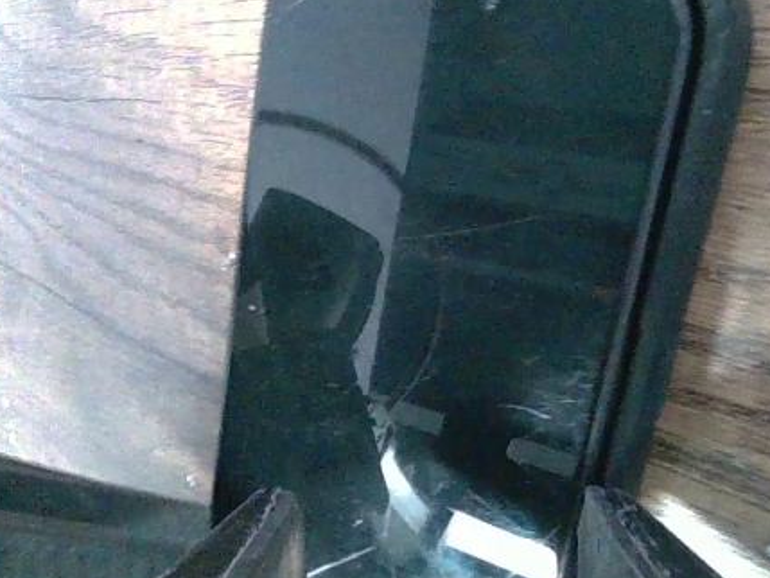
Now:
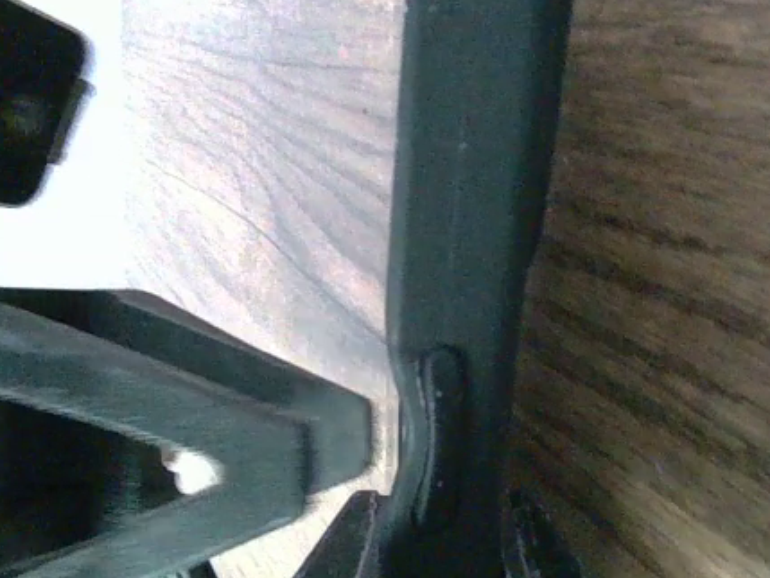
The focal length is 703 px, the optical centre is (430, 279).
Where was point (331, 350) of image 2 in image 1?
[118, 385]
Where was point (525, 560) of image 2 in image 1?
on the gripper
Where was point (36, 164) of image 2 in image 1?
moved
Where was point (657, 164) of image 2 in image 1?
hidden
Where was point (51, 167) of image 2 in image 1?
out of view
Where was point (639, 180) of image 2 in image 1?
hidden
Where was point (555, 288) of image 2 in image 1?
hidden
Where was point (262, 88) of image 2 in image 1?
[16, 124]
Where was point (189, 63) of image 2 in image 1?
out of view
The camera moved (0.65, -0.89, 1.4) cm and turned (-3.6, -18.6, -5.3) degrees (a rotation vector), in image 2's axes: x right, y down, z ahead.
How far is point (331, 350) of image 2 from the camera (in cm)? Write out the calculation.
In image 1: (118, 385)
Lens distortion: small
Corrected for the turn = (118, 385) rotated by (3.6, 18.6, 5.3) degrees = (360, 316)
Disparity in y = 316 − 350 = -34 px
Pixels from centre = 316 − 279 = 37 px
Depth = (focal length × move down − pixels from centre × move ahead) ÷ disparity = (703 × (-0.89) − 37 × 1.4) ÷ (-34) = (-625.67 − 51.8) ÷ (-34) = -677.47 ÷ (-34) = 19.9 cm
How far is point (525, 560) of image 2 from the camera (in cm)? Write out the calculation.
In image 1: it moves with the camera, so can't triangulate
Depth by eye ≈ 7.1 cm
